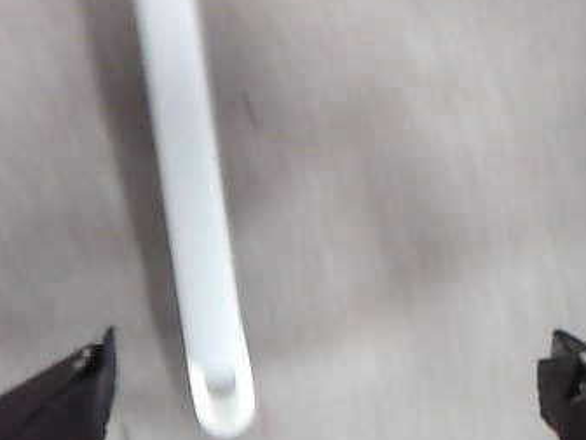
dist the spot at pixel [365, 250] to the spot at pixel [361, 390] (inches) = 1.9
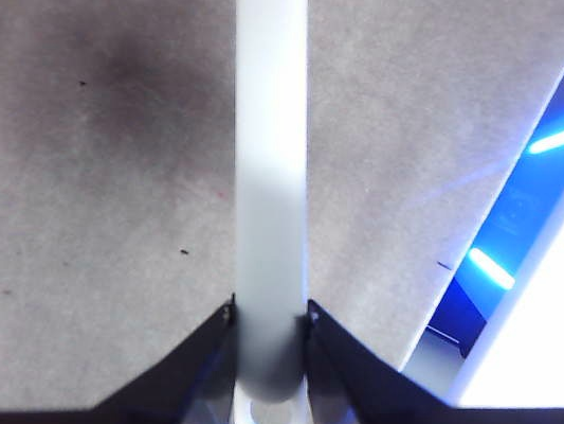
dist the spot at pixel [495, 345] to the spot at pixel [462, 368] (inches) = 1.0
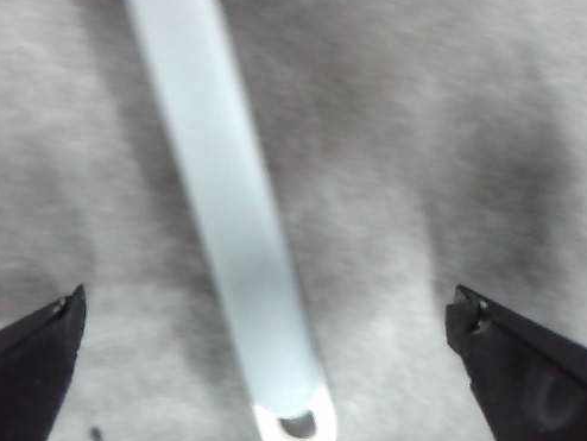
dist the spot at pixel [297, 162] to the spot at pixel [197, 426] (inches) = 2.9
